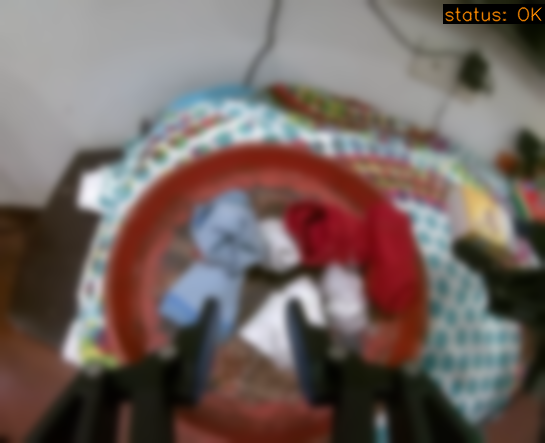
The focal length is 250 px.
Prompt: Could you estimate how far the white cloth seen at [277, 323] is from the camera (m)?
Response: 0.182

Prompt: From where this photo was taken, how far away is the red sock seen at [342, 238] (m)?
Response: 0.207

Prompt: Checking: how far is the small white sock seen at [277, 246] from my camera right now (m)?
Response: 0.208

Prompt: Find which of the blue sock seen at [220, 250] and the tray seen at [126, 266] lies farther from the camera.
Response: tray

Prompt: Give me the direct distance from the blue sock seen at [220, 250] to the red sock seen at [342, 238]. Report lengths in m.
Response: 0.102

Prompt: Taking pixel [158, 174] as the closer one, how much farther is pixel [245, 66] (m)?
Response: 0.078

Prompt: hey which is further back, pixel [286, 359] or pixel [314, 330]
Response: pixel [286, 359]

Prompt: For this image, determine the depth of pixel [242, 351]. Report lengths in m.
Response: 0.206

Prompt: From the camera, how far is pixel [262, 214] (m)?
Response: 0.290

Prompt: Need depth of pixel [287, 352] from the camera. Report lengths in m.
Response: 0.169

